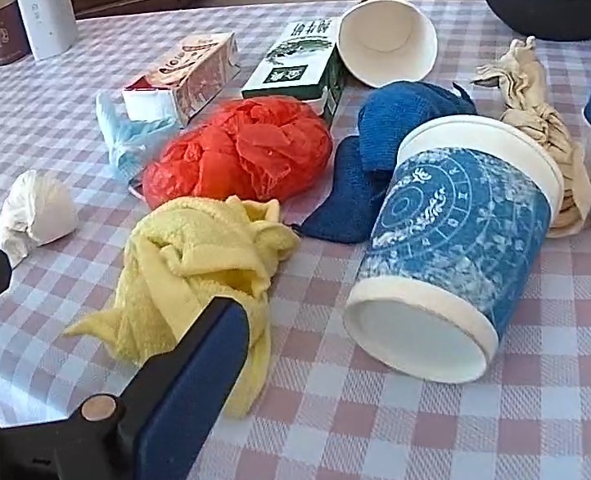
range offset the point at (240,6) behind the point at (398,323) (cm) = 43.0
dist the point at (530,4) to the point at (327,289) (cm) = 30.0
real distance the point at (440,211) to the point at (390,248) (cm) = 2.1
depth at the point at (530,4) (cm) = 34.5
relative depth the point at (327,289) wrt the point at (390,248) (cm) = 6.3
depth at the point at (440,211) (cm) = 16.1
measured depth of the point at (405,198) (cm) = 17.4
